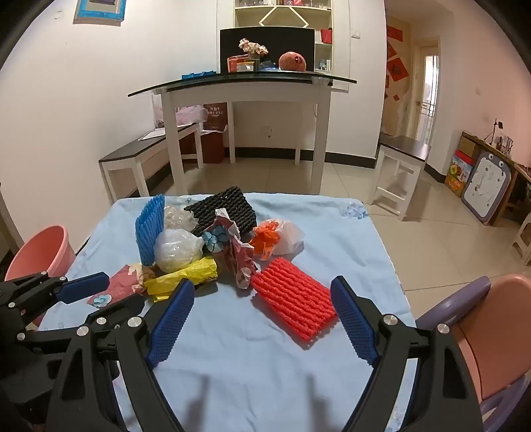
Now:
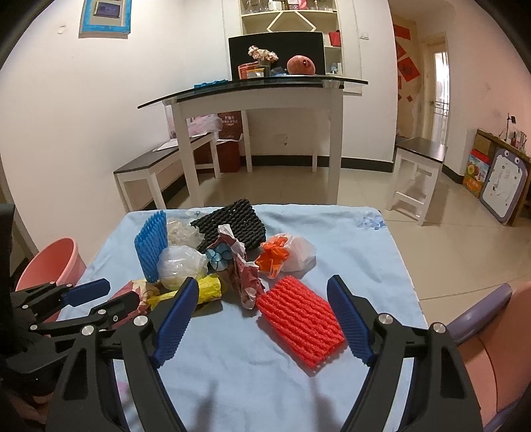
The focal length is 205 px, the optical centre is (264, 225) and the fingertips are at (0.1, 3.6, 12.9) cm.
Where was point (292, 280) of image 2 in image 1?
[284, 261]
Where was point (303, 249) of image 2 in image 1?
[293, 234]
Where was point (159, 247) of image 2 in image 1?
[156, 230]
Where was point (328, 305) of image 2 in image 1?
[318, 284]
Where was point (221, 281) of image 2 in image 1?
[217, 262]
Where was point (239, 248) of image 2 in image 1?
[236, 230]
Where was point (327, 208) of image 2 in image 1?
[313, 198]
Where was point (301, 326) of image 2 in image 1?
[295, 302]
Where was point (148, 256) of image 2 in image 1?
[146, 238]
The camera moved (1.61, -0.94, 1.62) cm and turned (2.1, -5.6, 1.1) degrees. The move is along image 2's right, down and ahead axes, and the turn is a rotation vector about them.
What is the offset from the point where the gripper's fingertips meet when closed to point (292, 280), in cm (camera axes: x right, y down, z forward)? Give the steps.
Same point in image 1: (284, 261)
Lens distortion: small
With the camera's turn undone = (284, 261) rotated by (-2.1, 5.6, -1.1) degrees = (305, 269)
Shift in x = 305 − 292 = 13 px
Pixels from centre = 305 − 264 = 41 px
Depth = (focal length × move right − pixels from centre × move ahead) ÷ shift = (205 × 1.61 − 41 × 1.62) ÷ 13 = (330.05 − 66.42) ÷ 13 = 263.63 ÷ 13 = 20.3 cm
Right of the camera ≈ 2.9 cm
Down from the camera ≈ 5.6 cm
Offset = (right, down, depth) − fingertips = (2.9, 5.6, 20.3) − (0.1, 3.6, 12.9) = (2.8, 2.0, 7.4) cm
Between the fingers? no
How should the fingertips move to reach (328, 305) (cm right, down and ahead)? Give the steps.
Same point in image 1: (318, 284)
Lens distortion: too large to triangulate
Estimated depth ≈ 18.2 cm
Right of the camera ≈ 6.2 cm
Down from the camera ≈ 7.8 cm
Offset = (right, down, depth) − fingertips = (6.2, 7.8, 18.2) − (0.1, 3.6, 12.9) = (6.1, 4.2, 5.3) cm
Between the fingers? no
